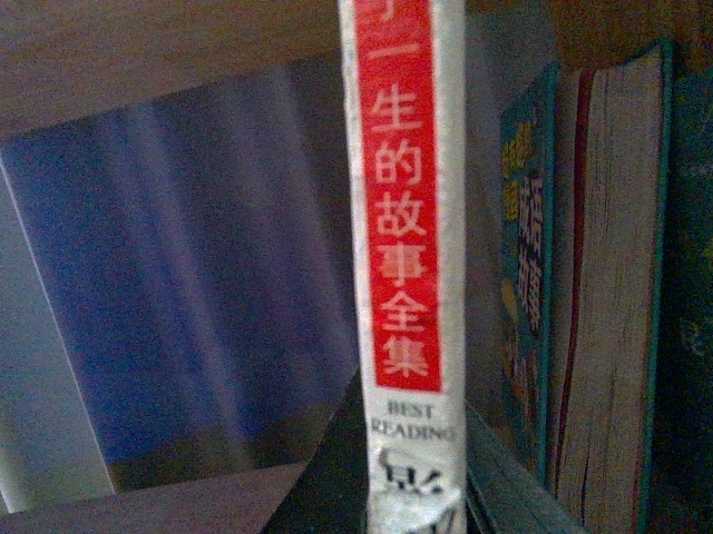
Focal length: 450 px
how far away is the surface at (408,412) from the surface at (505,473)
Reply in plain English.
Measured point to point, the surface at (505,473) and the surface at (408,412) are 2.1 centimetres apart.
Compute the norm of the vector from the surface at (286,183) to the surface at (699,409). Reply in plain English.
As the crow flies, the surface at (286,183) to the surface at (699,409) is 38.3 centimetres.
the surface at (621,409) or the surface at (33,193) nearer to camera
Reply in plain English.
Of the surface at (621,409) and the surface at (33,193), the shallower in depth is the surface at (621,409).
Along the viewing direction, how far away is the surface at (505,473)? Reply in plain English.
In camera coordinates, the surface at (505,473) has a depth of 7.0 centimetres.
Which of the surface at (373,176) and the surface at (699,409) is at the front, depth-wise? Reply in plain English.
Of the surface at (373,176) and the surface at (699,409), nearest the camera position is the surface at (373,176).
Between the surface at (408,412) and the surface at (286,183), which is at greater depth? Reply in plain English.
Checking the surface at (408,412) against the surface at (286,183), the farther from the camera turns out to be the surface at (286,183).
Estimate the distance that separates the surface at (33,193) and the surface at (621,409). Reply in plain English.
The surface at (33,193) and the surface at (621,409) sit about 55.2 centimetres from each other.
